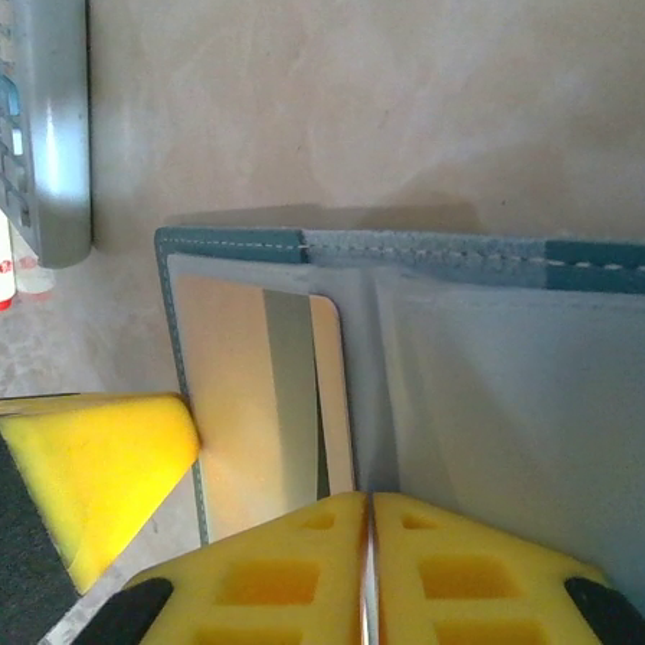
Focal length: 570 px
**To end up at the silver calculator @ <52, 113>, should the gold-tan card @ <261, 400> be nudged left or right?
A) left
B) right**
A) left

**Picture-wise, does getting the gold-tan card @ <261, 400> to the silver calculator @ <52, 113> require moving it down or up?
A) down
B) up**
B) up

